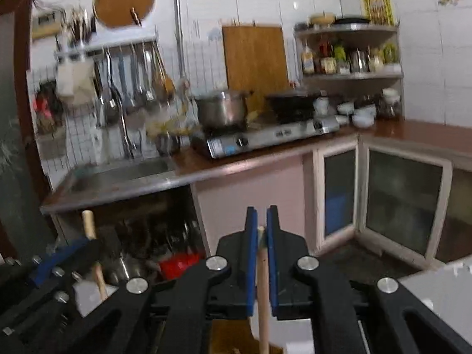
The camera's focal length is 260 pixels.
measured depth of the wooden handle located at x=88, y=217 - 15.5 cm.
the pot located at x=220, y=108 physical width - 23.4 cm.
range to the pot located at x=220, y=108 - 115.0 cm.
